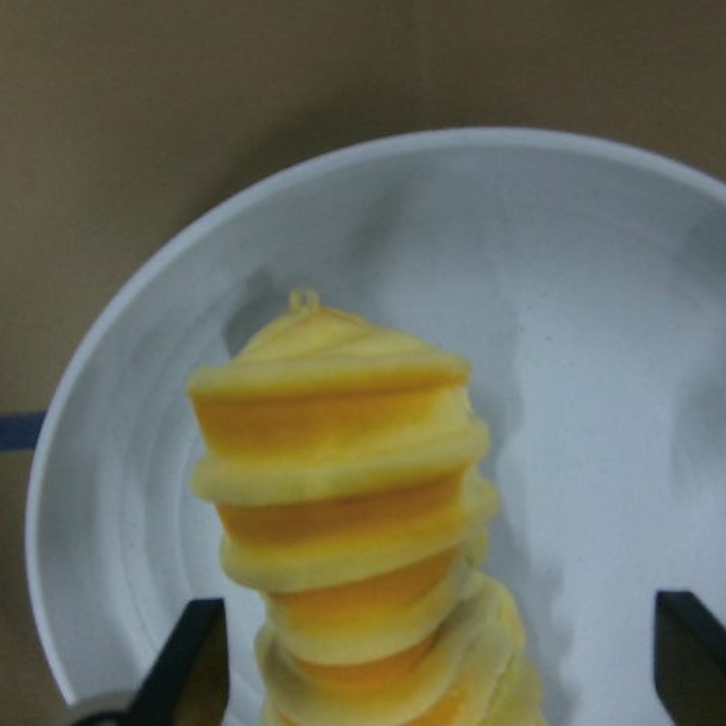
To aim the arm at the bread at (349, 493), jog it 0.018 meters to the left and 0.037 meters up.
With the gripper as reference, the plate at (628, 369) sits to the right.
Along the tool axis, the plate at (628, 369) sits beyond the tool tip by 0.014 meters.
In the gripper's camera frame, the direction toward the plate at (628, 369) is up.
Seen from the camera, the bread at (349, 493) lies at a depth of 0.127 meters.
